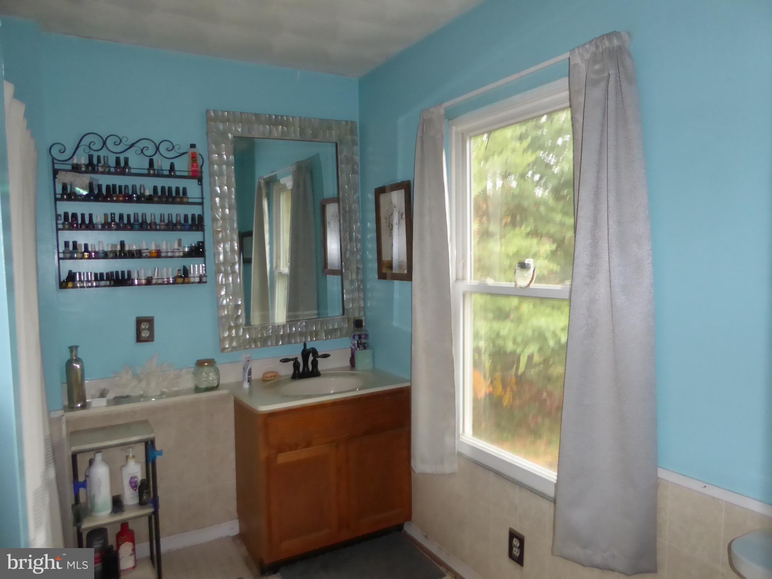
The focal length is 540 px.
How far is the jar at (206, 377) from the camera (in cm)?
261.2
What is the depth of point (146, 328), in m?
2.532
